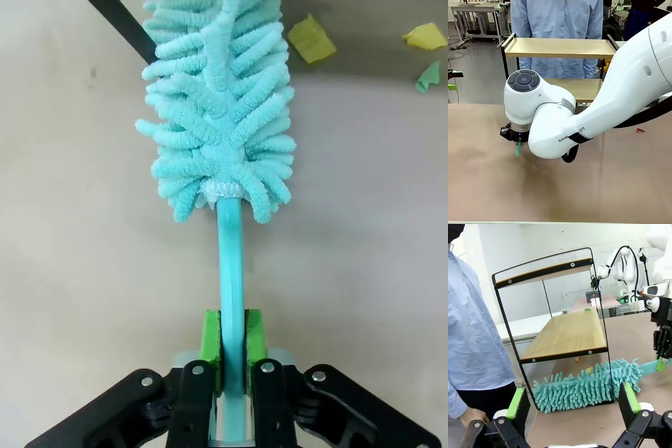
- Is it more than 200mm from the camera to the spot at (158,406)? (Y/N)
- N
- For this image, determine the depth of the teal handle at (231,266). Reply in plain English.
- It's about 124mm away.
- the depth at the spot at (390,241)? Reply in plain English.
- It's 193mm away.
